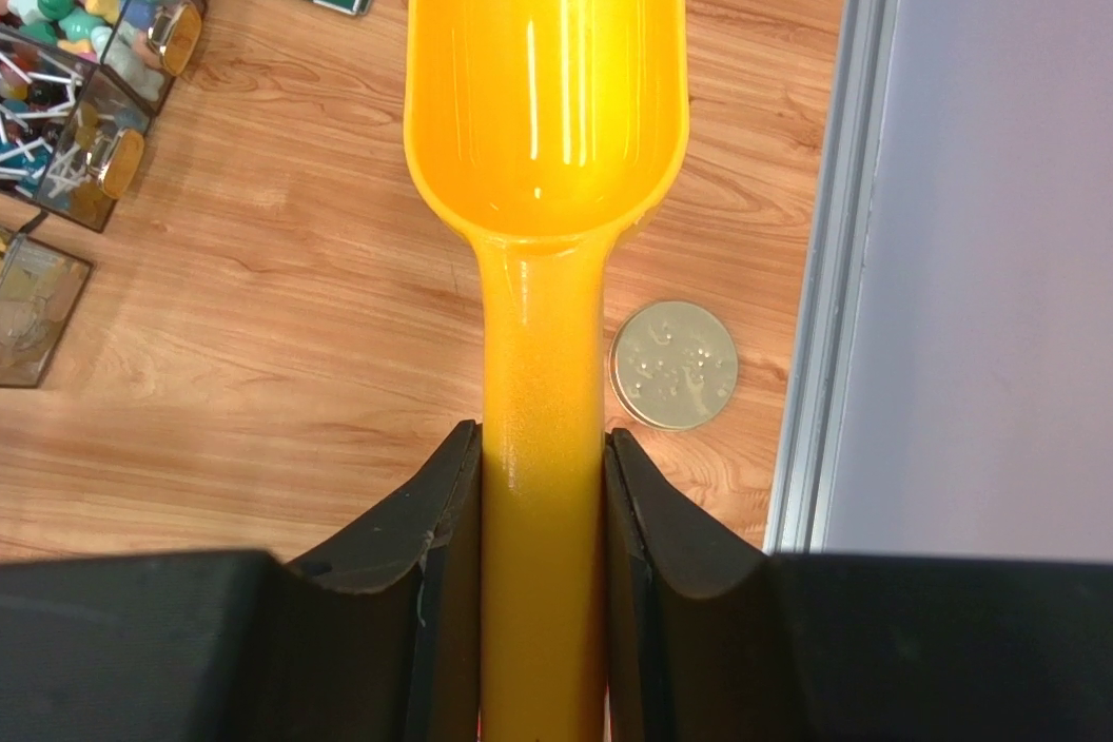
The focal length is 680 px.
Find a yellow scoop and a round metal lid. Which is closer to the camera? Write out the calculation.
Yellow scoop: pixel (547, 113), depth ≈ 14.0 cm
Round metal lid: pixel (674, 353), depth ≈ 44.1 cm
Comparison: 14.0 < 44.1
Closer to the camera: yellow scoop
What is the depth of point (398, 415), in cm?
41.9
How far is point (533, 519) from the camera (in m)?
0.12
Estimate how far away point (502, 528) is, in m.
0.12
